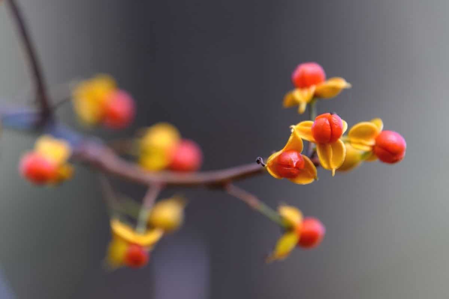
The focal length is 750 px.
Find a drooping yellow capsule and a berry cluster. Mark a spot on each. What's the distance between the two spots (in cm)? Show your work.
Drooping yellow capsule: pixel (134, 235), depth ≈ 11.5 cm
Berry cluster: pixel (168, 150), depth ≈ 15.0 cm
Gap in the image plane ≈ 1.3 cm
Depth gap = 15.0 - 11.5 = 3.5 cm
Distance = √(gap in the image plane² + depth gap²) = √(1.3² + 3.5²) = 3.7 cm
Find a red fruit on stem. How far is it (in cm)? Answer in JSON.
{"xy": [119, 109], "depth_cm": 16.0}
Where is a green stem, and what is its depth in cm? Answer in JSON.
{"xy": [256, 205], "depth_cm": 11.0}
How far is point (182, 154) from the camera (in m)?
0.148
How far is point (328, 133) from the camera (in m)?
0.092
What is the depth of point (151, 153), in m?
0.151
